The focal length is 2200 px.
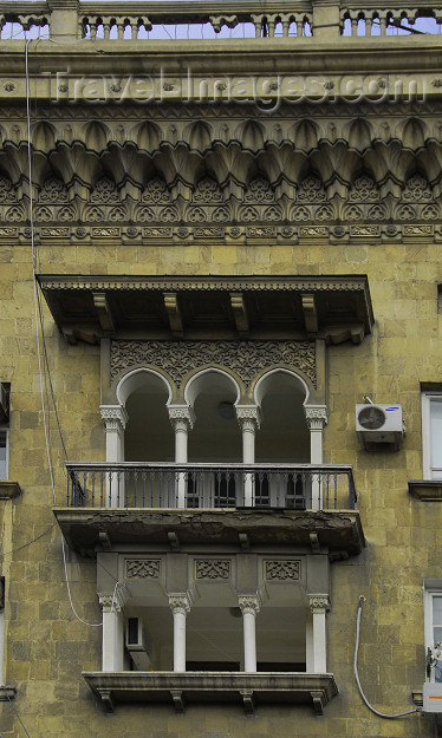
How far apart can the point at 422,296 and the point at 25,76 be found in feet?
18.8

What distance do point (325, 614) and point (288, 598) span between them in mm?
513

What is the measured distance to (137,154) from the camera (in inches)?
1090

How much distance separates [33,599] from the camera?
2568 cm

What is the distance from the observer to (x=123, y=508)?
83.5 feet

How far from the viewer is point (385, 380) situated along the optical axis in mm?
26768

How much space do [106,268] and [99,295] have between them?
1.23 meters

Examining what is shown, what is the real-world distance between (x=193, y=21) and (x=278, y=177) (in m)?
2.53

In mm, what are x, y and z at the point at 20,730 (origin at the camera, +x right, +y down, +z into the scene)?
(-2275, 4107, 24952)

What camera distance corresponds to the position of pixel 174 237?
27.6 metres

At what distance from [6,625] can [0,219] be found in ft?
17.6

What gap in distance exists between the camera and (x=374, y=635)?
2537cm

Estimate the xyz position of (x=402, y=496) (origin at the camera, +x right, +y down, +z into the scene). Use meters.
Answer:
(2.15, 1.52, 26.11)

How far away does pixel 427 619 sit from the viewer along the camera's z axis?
25571 millimetres

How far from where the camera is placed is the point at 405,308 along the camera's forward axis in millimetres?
27193

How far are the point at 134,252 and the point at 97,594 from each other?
4577 mm

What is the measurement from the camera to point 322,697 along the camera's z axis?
24676mm

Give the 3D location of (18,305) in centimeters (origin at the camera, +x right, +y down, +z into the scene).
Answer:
(-252, -79, 2737)
